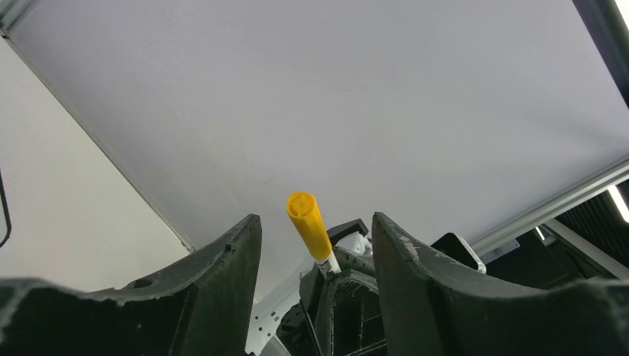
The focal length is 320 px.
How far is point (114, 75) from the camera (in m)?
0.709
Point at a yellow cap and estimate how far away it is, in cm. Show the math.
Position in the image: (302, 209)
Edge pixels: (297, 229), (322, 221)
Size in the image = √((322 - 297)² + (229 - 221)²) = 26 px
Actual size ≈ 1.1 cm
Depth = focal length × actual size / size in the image = 320 × 1.1 / 26 = 13.5 cm
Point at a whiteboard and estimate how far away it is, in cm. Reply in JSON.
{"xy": [429, 110], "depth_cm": 67.4}
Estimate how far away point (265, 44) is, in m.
0.664
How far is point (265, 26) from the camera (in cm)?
65.3
